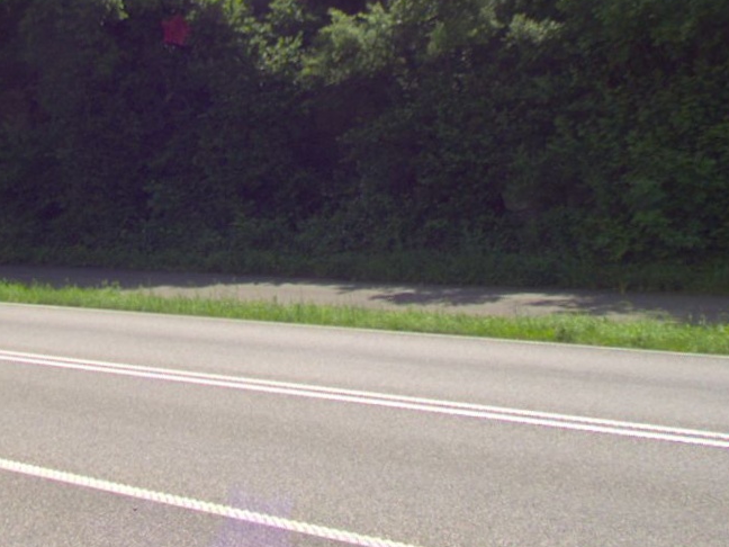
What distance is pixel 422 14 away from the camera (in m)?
21.5

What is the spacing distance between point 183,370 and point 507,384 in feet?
9.05

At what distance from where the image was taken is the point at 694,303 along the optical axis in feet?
58.0

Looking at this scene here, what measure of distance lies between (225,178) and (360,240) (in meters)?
3.71

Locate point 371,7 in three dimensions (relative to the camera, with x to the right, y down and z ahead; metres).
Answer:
(0.14, -5.88, 25.67)

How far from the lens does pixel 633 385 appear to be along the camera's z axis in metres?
9.31

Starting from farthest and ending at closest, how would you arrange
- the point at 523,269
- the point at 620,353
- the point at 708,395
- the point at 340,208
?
the point at 340,208, the point at 523,269, the point at 620,353, the point at 708,395

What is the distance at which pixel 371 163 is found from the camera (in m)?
25.1

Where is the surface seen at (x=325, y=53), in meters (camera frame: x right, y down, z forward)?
(-0.84, -4.49, 23.66)

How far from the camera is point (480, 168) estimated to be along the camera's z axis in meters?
21.3

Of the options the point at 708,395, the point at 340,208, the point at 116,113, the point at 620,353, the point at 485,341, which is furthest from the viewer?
the point at 116,113

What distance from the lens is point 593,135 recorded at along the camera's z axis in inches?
786

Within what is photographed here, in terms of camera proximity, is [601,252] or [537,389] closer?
[537,389]

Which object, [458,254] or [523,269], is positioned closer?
[523,269]

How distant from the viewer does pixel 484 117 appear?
2263 cm

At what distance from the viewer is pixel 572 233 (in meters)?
20.4

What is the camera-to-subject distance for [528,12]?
2183cm

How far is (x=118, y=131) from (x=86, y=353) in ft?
53.4

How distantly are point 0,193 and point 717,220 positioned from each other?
19763 millimetres

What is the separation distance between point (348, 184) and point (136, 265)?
16.4 feet

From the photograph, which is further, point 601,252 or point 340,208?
point 340,208

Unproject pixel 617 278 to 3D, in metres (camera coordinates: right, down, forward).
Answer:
(3.97, 0.05, 19.32)

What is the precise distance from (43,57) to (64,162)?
276 cm
